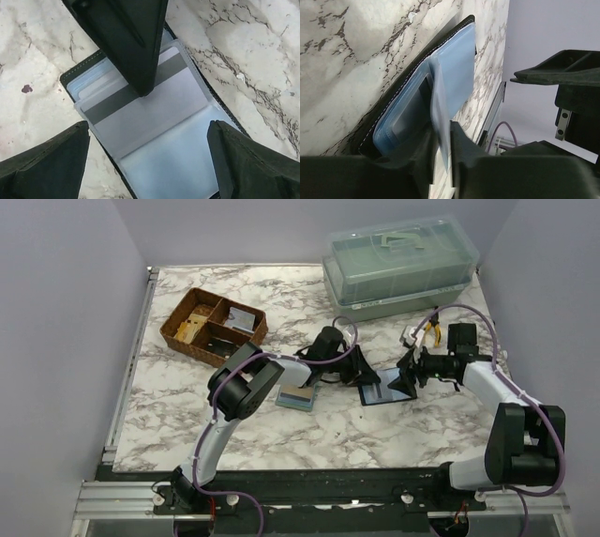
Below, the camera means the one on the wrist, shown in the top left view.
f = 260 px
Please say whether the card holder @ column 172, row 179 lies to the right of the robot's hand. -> yes
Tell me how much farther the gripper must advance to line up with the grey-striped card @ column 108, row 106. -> roughly 1.9 in
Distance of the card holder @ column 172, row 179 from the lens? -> roughly 8.3 in
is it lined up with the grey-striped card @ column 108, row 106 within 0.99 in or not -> no
